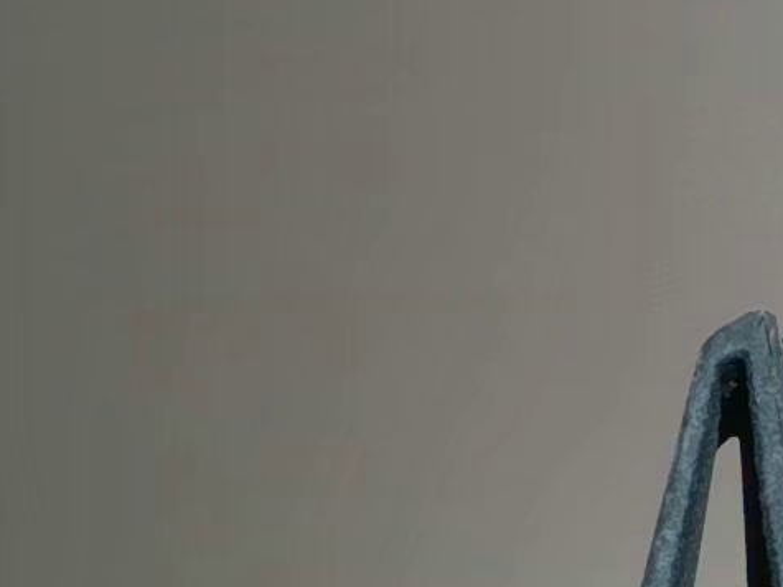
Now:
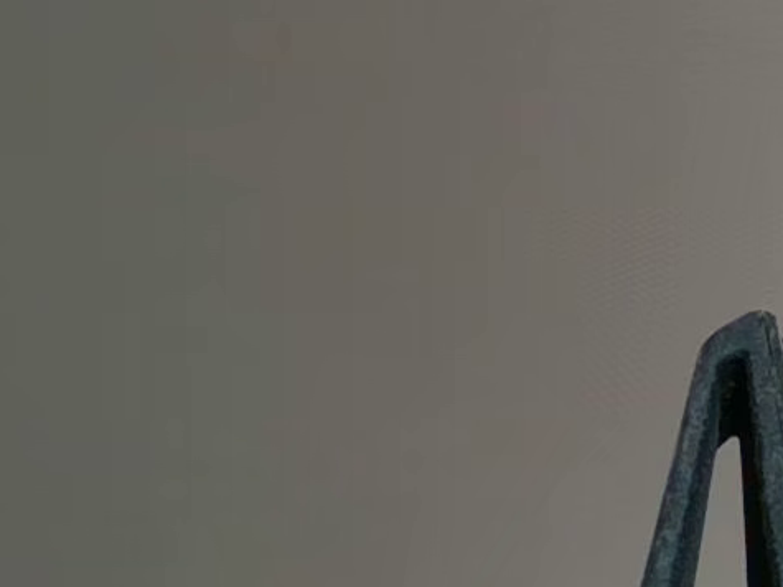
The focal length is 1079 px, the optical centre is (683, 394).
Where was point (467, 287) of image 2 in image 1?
[179, 295]
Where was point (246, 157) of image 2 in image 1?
out of view
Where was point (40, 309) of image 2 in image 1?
out of view
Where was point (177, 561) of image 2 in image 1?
out of view
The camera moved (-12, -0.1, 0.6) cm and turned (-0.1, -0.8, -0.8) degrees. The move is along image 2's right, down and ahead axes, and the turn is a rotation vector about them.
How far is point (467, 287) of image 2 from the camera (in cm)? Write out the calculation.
Match in image 1: (179, 295)
Lens distortion: small
Corrected for the turn = (179, 295) rotated by (0.1, 0.8, 0.8) degrees = (199, 287)
Parallax in x = 199 − 467 = -268 px
Pixels from centre = 199 − 683 = -484 px
Depth = (focal length × move right − pixels from centre × move ahead) / parallax = (1079 × (-12) − (-484) × 0.6) / (-268) = (-12948 − (-290.4)) / (-268) = -12657.6 / (-268) = 47.2 cm
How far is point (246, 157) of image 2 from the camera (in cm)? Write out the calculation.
Match in image 1: out of view, so can't triangulate
Depth ≈ 41.6 cm
